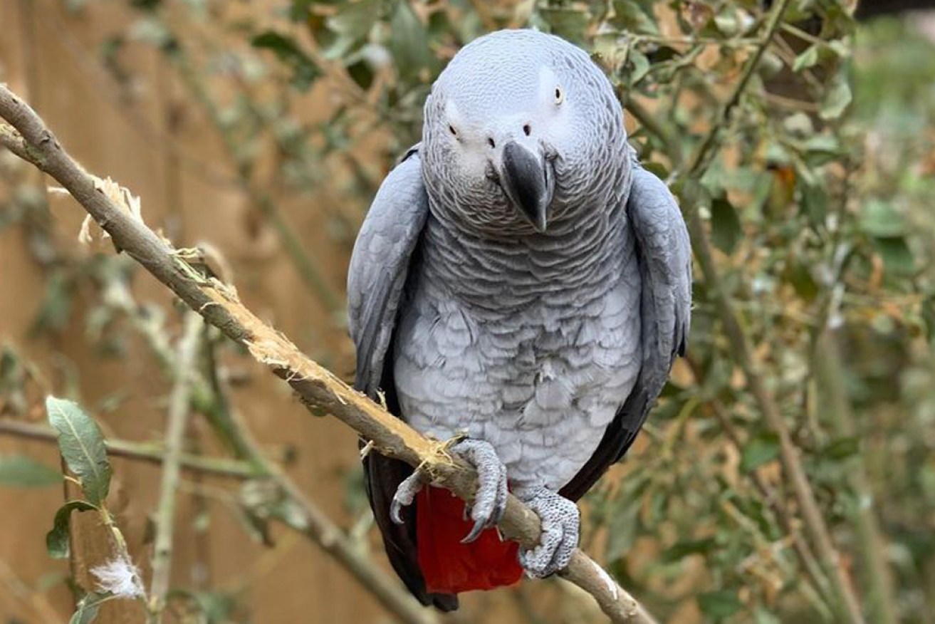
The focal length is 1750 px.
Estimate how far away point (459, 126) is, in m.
0.685
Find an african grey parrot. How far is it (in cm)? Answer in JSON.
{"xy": [511, 306], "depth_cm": 77.8}
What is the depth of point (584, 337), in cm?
79.2
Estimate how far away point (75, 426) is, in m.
0.707
